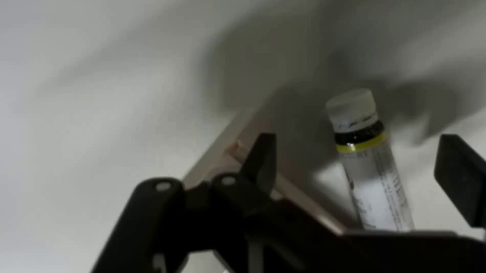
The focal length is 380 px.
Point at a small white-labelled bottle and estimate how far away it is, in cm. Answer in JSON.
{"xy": [370, 172], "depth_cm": 17.0}
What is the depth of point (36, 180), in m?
0.187
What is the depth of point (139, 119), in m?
0.184
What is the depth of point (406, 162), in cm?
19.5
